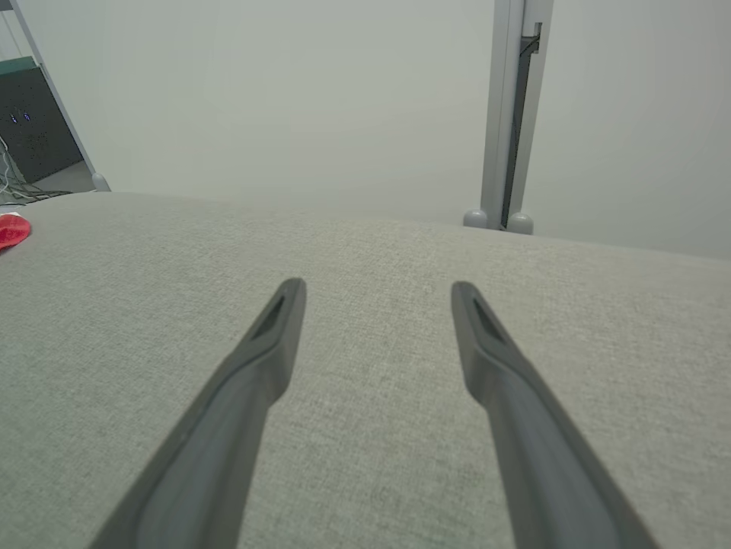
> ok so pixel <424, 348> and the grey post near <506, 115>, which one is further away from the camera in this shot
the grey post near <506, 115>
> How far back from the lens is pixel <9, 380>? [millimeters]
approximately 216 millimeters
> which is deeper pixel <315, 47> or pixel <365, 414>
pixel <315, 47>
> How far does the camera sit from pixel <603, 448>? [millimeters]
approximately 148 millimeters
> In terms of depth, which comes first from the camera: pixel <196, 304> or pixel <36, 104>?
pixel <196, 304>
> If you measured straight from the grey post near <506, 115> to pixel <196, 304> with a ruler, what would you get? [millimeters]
approximately 470 millimeters
